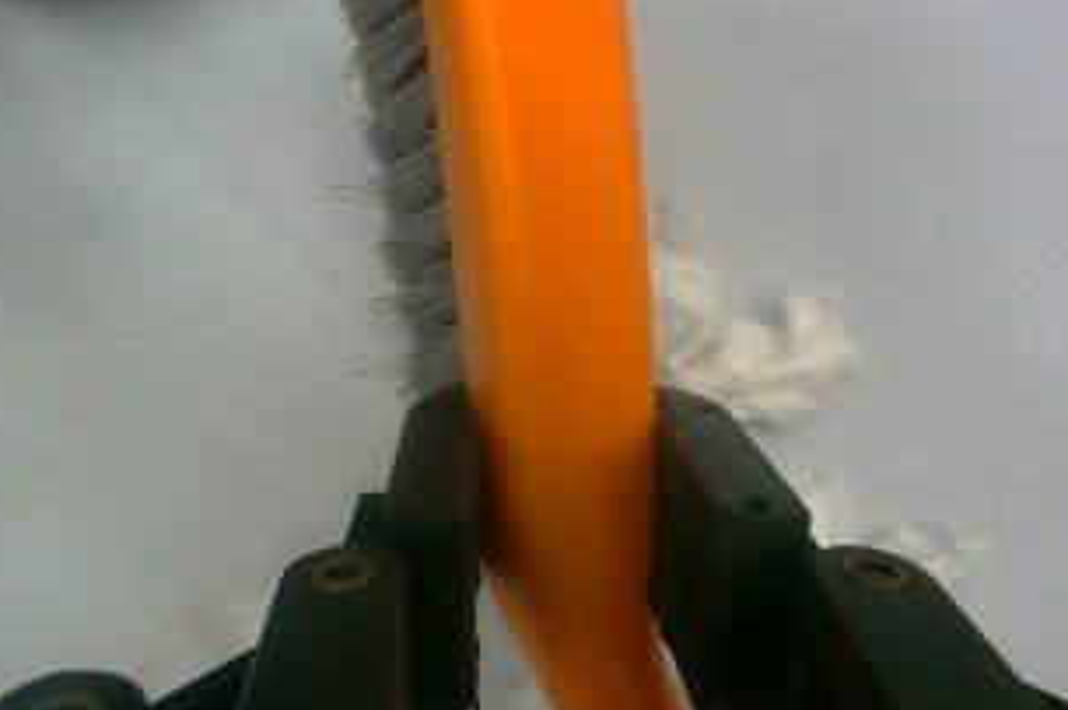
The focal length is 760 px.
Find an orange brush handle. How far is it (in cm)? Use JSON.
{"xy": [548, 341], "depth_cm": 8.9}
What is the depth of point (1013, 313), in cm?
18.0
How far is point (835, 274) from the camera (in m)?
0.19
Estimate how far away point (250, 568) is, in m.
0.21
